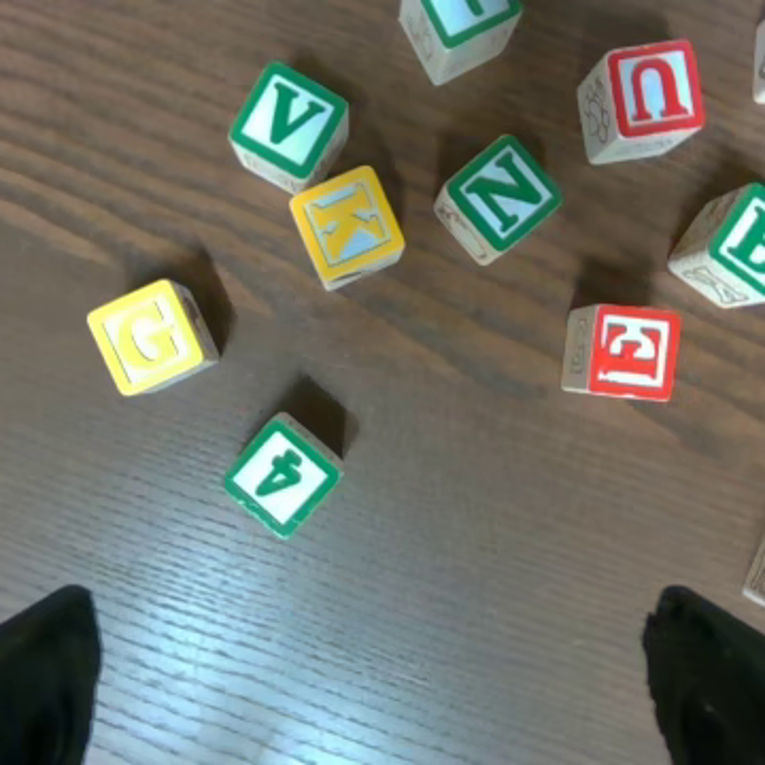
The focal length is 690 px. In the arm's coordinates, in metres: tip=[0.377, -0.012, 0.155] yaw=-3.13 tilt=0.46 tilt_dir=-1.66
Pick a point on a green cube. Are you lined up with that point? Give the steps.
Green cube: pixel (283, 477)
Going straight down, the gripper lands at: (343, 486)
Error right in the picture ≈ -0.020 m
Error up in the picture ≈ 0.002 m
Picture right, in the arm's axes = (cos(yaw), sin(yaw)) = (cos(-3.13), sin(-3.13)) = (-1.000, -0.012)
Picture up, in the arm's axes = (-sin(yaw), cos(yaw)) = (0.012, -1.000)
Move = error right × picture right + error up × picture up = -0.020 × (-1.000, -0.012) + 0.002 × (0.012, -1.000) = (0.020, -0.002) m
Target = tip + move = (0.377, -0.012) + (0.020, -0.002) = (0.397, -0.014) m
Length of the move = √(0.020² + (-0.002)²) = 0.02010 m
Lined up (within 0.02 m)? 0.02010 ≥ 0.02, so no
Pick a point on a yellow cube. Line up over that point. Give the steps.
Yellow cube: pixel (345, 215)
Going straight down, the gripper lands at: (343, 486)
Error right in the picture ≈ -0.001 m
Error up in the picture ≈ 0.089 m
Picture right, in the arm's axes = (cos(yaw), sin(yaw)) = (cos(-3.13), sin(-3.13)) = (-1.000, -0.012)
Picture up, in the arm's axes = (-sin(yaw), cos(yaw)) = (0.012, -1.000)
Move = error right × picture right + error up × picture up = -0.001 × (-1.000, -0.012) + 0.089 × (0.012, -1.000) = (0.002, -0.089) m
Target = tip + move = (0.377, -0.012) + (0.002, -0.089) = (0.379, -0.101) m
Length of the move = √(0.002² + (-0.089)²) = 0.089 m
Lined up before moving (within 0.02 m)? 0.089 ≥ 0.02, so no
